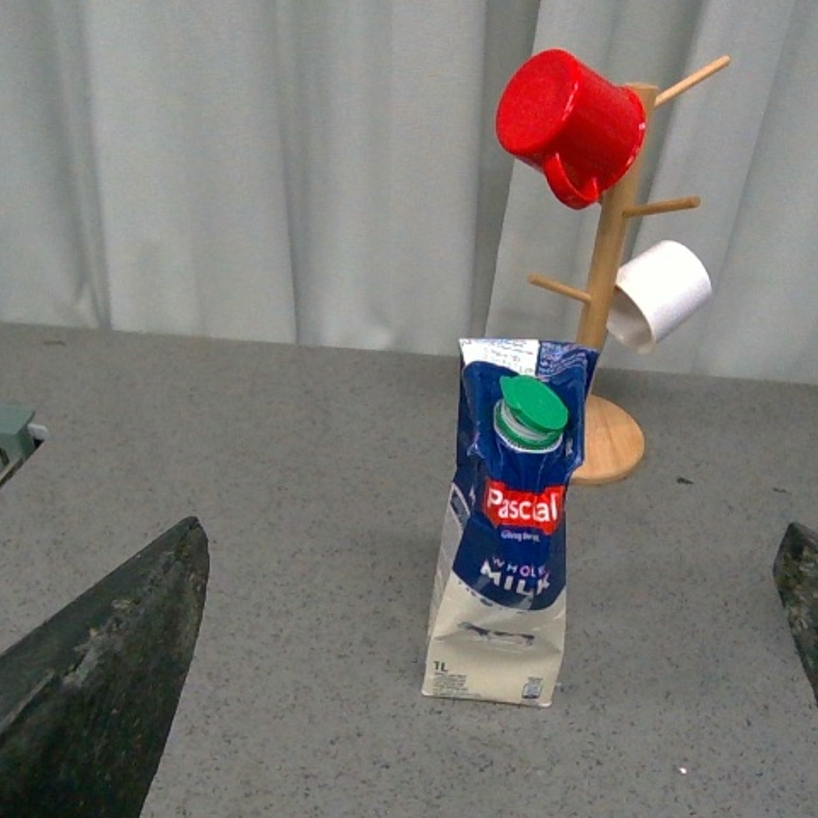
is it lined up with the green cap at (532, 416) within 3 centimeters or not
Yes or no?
No.
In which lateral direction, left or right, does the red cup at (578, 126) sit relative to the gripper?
Right.
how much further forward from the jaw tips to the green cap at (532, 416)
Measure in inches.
Around 6.7 inches.
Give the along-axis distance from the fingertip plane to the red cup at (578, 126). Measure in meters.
Around 0.361 meters.
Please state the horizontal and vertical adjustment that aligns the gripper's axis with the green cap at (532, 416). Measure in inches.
Right 1.5 inches and down 2.9 inches.
